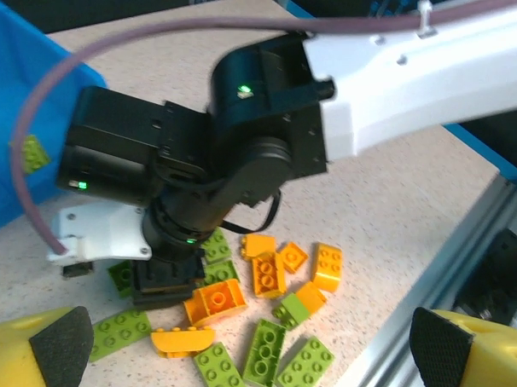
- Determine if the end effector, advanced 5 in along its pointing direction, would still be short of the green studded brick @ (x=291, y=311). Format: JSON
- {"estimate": true}
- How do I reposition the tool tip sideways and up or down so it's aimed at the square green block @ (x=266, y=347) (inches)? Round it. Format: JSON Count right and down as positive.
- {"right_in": 1, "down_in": 9}
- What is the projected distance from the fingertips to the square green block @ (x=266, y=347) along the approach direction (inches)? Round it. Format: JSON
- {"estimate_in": 7}
